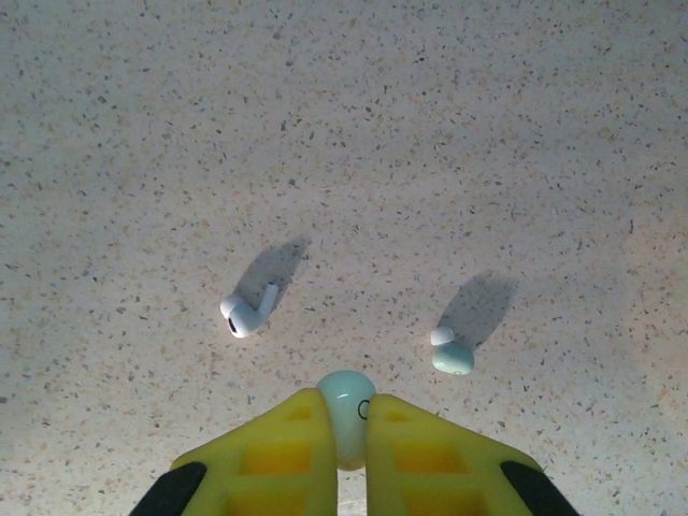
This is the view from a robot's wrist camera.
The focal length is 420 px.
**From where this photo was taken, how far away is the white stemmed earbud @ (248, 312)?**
Looking through the camera, the white stemmed earbud @ (248, 312) is about 20.8cm away.

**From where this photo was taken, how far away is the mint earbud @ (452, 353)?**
Looking through the camera, the mint earbud @ (452, 353) is about 21.3cm away.

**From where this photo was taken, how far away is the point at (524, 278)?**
Looking through the camera, the point at (524, 278) is about 22.9cm away.

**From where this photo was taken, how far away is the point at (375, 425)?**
Looking through the camera, the point at (375, 425) is about 7.6cm away.

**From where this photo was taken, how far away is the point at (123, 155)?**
Looking through the camera, the point at (123, 155) is about 22.2cm away.

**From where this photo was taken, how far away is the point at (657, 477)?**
Looking through the camera, the point at (657, 477) is about 22.2cm away.

